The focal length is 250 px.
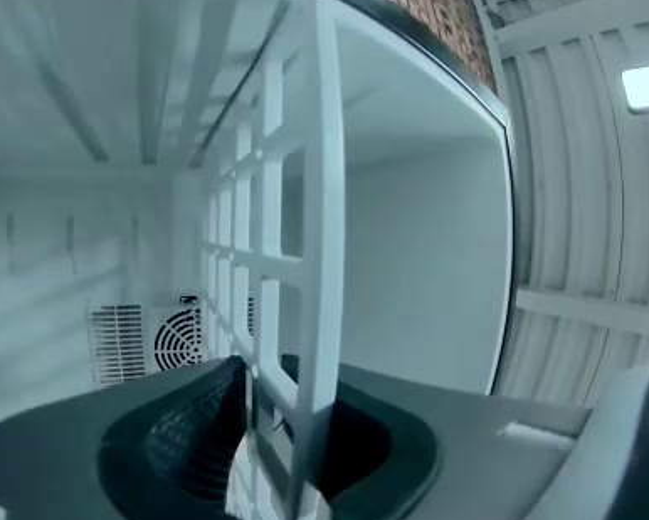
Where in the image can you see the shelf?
(286,189)

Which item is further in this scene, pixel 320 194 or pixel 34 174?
pixel 34 174

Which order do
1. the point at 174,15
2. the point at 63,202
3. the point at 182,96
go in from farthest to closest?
the point at 63,202
the point at 182,96
the point at 174,15

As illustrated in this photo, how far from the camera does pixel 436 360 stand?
184 mm

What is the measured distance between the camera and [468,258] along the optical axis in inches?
6.69

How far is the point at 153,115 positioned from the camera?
0.337ft

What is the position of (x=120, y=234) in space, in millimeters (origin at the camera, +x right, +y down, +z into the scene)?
(-182, -19, 180)

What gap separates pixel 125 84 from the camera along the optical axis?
0.078 meters

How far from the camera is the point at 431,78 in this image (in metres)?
0.106

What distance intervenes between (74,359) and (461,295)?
1.099 feet

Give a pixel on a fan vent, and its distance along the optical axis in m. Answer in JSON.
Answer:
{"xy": [175, 339], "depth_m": 0.213}

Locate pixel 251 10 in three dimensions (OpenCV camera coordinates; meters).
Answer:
(-0.020, -0.085, 0.060)

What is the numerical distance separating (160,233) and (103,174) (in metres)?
0.076

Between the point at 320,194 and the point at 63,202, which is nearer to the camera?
the point at 320,194

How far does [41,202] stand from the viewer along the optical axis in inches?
5.06

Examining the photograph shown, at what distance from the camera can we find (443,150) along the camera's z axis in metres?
0.167

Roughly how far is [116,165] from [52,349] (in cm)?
19.2

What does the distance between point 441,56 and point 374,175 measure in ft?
0.358

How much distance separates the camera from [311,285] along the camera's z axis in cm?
6.9
